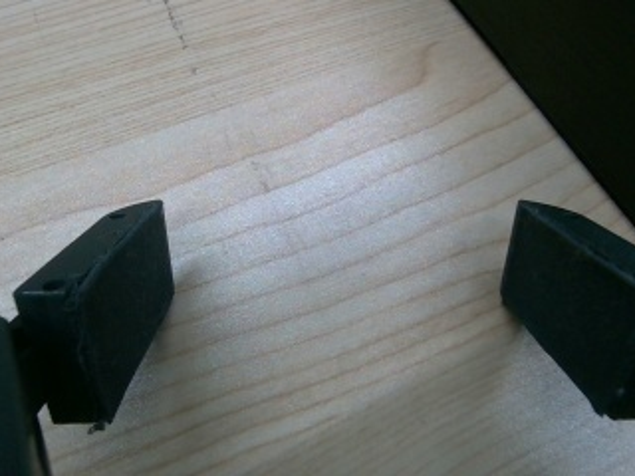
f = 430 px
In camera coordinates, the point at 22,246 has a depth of 104 millimeters.
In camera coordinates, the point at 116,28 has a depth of 135 millimeters.
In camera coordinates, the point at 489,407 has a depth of 92 millimeters.
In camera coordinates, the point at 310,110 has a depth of 123 millimeters.
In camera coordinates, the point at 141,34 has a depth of 134 millimeters.
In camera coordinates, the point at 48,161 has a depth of 114 millimeters.
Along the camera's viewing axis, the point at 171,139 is 118 millimeters out.
